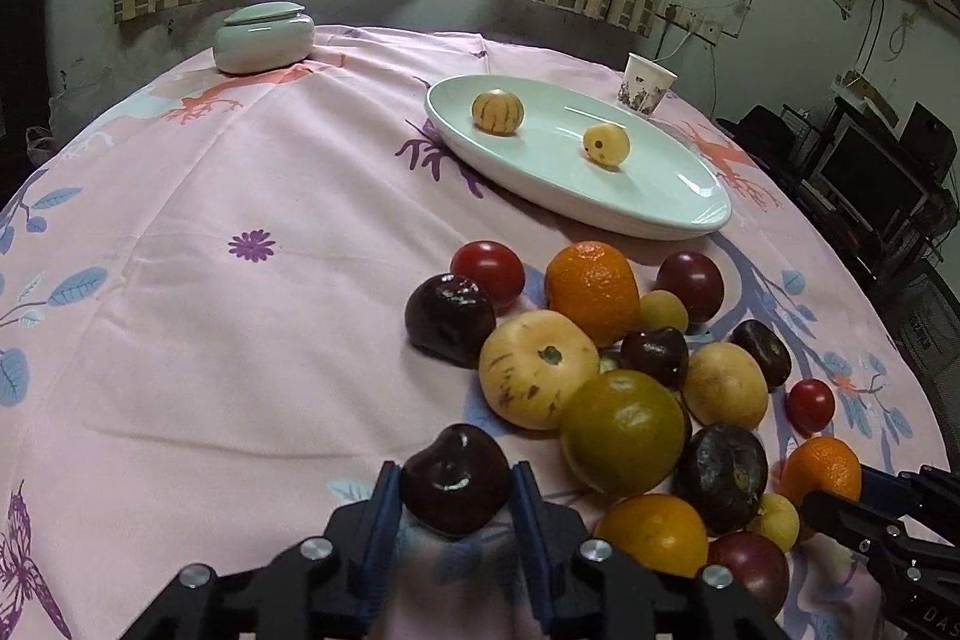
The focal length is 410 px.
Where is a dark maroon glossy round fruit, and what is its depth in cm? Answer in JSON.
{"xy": [455, 488], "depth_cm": 11.1}
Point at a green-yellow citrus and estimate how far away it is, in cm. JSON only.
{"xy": [622, 432], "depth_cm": 10.7}
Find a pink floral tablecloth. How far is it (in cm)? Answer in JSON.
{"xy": [199, 343], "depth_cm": 14.9}
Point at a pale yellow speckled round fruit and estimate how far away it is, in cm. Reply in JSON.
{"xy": [537, 368], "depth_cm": 13.5}
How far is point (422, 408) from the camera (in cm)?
14.9
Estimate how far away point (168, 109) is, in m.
0.292
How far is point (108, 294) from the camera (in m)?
0.153
